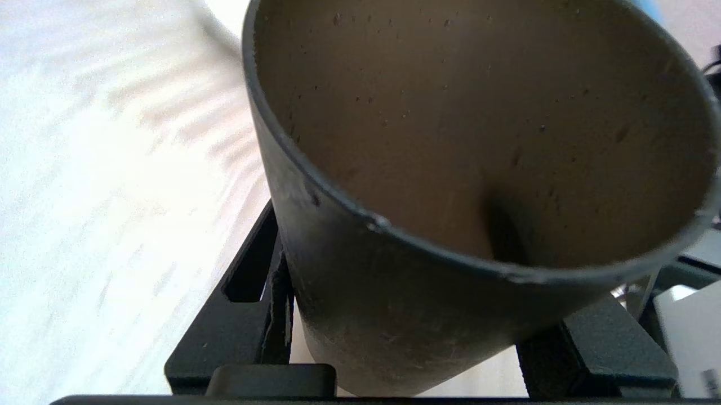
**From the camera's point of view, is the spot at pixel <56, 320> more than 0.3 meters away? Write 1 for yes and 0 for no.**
0

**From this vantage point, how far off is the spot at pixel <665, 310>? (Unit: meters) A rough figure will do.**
0.30 meters from the camera.

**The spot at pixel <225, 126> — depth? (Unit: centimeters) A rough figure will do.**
The camera is 23 centimeters from the spot at pixel <225, 126>.

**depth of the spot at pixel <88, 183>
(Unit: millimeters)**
The camera is 180 millimeters from the spot at pixel <88, 183>.

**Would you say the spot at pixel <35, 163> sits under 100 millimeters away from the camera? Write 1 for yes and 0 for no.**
0

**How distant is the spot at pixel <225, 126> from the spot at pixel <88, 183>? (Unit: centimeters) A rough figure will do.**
Approximately 8 centimeters.

